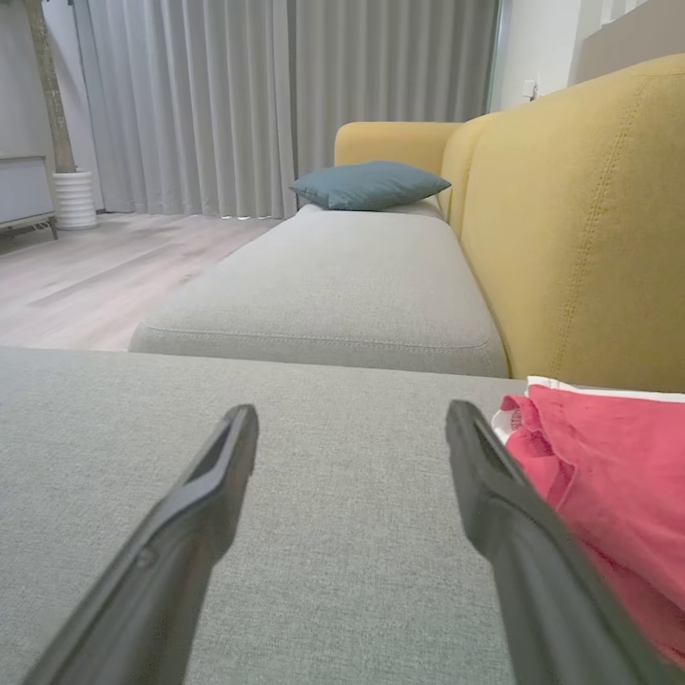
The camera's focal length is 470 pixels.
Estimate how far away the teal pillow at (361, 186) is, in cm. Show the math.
Real span ≈ 53.3 cm
Endpoints: (300, 195), (439, 177)
Span in pixels = √((439 − 300)² + (195 − 177)²) = 140 px
Depth = focal length × real span ÷ span in pixels = 470 × 53.3 ÷ 140 = 178.9 cm
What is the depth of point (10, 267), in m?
2.288
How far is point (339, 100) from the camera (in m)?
3.400
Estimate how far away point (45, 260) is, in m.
2.448
